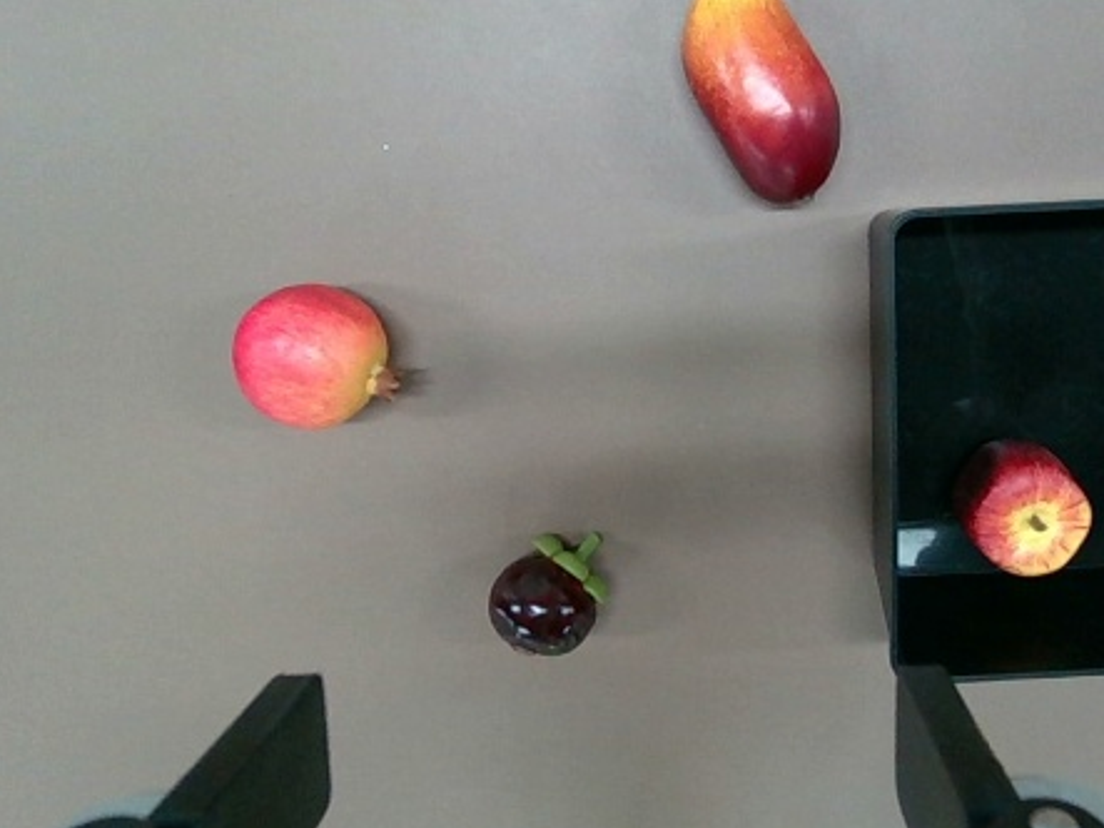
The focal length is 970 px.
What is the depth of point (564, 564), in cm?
54.6
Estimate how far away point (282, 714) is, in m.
0.134
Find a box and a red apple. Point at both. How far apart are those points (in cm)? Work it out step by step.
Box: pixel (1027, 317), depth ≈ 54.9 cm
Red apple: pixel (1023, 505), depth ≈ 50.6 cm
Gap in the image plane ≈ 10.0 cm
Depth gap = 54.9 - 50.6 = 4.3 cm
Distance = sqrt(gap in the image plane^2 + depth gap^2) = sqrt(10.0^2 + 4.3^2) = 10.9 cm
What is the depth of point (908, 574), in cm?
58.3
